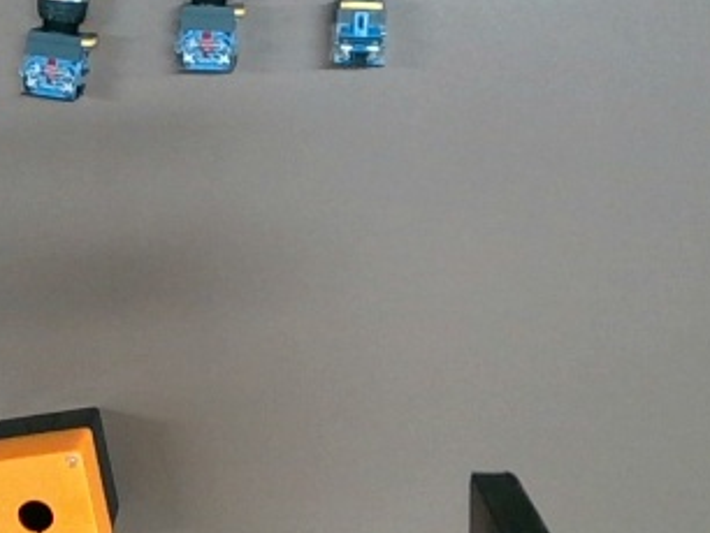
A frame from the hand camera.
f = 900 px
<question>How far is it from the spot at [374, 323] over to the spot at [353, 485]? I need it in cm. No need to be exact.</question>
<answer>Around 12cm.</answer>
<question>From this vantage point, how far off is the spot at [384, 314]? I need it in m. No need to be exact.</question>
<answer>It's about 0.60m away.</answer>
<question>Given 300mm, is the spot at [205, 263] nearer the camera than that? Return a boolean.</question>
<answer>false</answer>
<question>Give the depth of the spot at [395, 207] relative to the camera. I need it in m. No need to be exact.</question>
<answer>That's 0.58m.</answer>
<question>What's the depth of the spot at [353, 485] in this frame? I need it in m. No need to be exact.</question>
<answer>It's 0.64m away.</answer>
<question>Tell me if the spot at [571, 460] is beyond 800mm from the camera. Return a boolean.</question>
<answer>false</answer>
